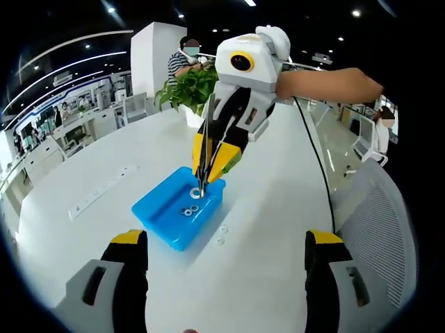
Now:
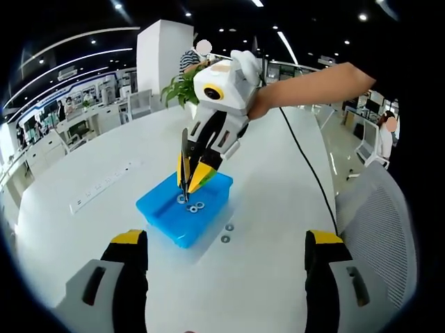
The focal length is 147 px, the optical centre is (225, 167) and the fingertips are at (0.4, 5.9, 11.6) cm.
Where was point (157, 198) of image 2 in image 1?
[152, 202]
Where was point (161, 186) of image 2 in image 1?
[157, 190]
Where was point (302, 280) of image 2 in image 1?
[298, 281]
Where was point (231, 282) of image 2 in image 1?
[227, 283]
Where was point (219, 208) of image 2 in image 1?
[213, 211]
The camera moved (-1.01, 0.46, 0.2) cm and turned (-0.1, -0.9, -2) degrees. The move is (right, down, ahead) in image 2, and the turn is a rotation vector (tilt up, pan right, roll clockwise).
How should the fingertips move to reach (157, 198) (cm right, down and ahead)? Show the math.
Match in image 1: (152, 202)
Lens distortion: too large to triangulate
Depth ≈ 27.3 cm
Right of the camera ≈ -13.8 cm
Down from the camera ≈ 6.3 cm
Offset = (right, down, depth) - fingertips = (-13.8, 6.3, 27.3) - (0.4, 5.9, 11.6) = (-14.2, 0.4, 15.7) cm
Between the fingers? no
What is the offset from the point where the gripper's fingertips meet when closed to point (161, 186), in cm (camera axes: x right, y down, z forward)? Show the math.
Match in image 1: (157, 190)
Lens distortion: small
With the camera's turn undone = (157, 190) rotated by (0.1, 0.9, 2) degrees = (159, 187)
Shift in x = 159 - 161 = -2 px, too small to triangulate
Depth ≈ 27.8 cm
Right of the camera ≈ -12.9 cm
Down from the camera ≈ 4.0 cm
Offset = (right, down, depth) - fingertips = (-12.9, 4.0, 27.8) - (0.4, 5.9, 11.6) = (-13.3, -1.9, 16.2) cm
Between the fingers? no
